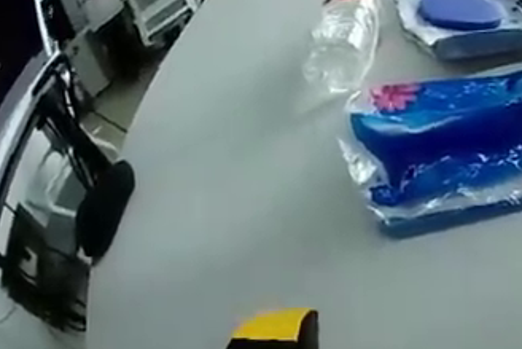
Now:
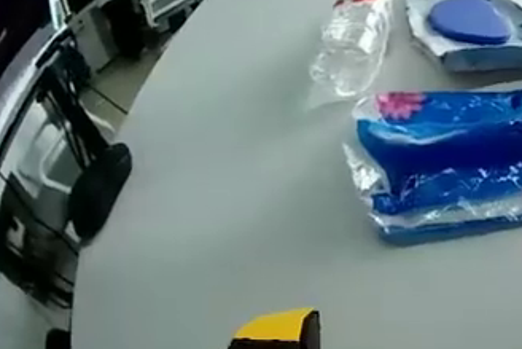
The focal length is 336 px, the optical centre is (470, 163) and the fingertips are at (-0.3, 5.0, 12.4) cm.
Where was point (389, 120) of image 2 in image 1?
[383, 112]
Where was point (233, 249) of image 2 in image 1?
[235, 254]
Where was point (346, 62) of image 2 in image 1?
[338, 59]
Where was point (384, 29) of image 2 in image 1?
[374, 23]
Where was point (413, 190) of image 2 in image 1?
[412, 180]
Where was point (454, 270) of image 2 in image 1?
[458, 259]
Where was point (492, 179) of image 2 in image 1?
[492, 163]
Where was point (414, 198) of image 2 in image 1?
[413, 188]
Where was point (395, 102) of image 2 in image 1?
[389, 94]
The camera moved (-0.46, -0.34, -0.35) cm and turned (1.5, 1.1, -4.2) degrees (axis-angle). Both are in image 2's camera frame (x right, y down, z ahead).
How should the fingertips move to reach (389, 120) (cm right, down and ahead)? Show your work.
In image 1: (383, 112)
Lens distortion: small
With the camera's turn undone = (383, 112) rotated by (-1.5, -1.1, 4.2) degrees = (380, 114)
Shift in x = 380 - 389 = -9 px, too small to triangulate
Depth by eye ~ 21.9 cm
Right of the camera ~ -5.5 cm
Down from the camera ~ -2.9 cm
Offset = (right, down, depth) - fingertips = (-5.5, -2.9, 21.9) - (-0.3, 5.0, 12.4) = (-5.2, -7.9, 9.5) cm
Between the fingers? no
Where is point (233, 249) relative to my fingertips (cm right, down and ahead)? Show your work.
In image 1: (235, 254)
Lens distortion: large, but it has little effect on this depth
With the camera's turn undone = (235, 254) rotated by (-1.5, -1.1, 4.2) degrees = (217, 247)
Shift in x = 217 - 233 = -16 px
Pixels from centre = 217 - 470 = -253 px
Depth = (focal length * move right - pixels from centre * move ahead) / shift = (336 * (-0.46) - (-253) * (-0.35)) / (-16) = (-154.56 - 88.55) / (-16) = -243.11 / (-16) = 15.2 cm
Right of the camera ~ -13.6 cm
Down from the camera ~ 4.9 cm
Offset = (right, down, depth) - fingertips = (-13.6, 4.9, 15.2) - (-0.3, 5.0, 12.4) = (-13.3, -0.1, 2.8) cm
Between the fingers? no
